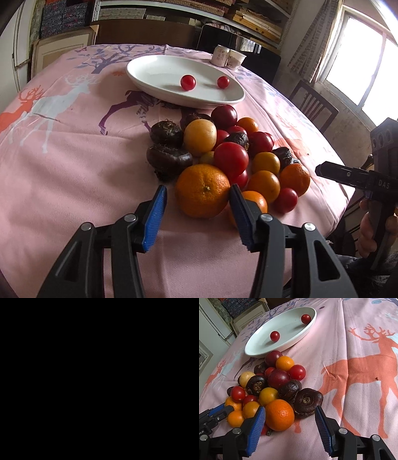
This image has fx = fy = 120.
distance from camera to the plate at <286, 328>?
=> 0.372 metres
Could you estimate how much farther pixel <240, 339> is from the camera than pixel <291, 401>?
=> 0.417 metres
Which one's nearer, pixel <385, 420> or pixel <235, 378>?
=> Pixel <385, 420>
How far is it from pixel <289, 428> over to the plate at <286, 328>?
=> 0.324 metres
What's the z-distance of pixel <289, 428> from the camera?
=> 0.155 metres
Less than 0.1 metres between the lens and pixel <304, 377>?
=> No
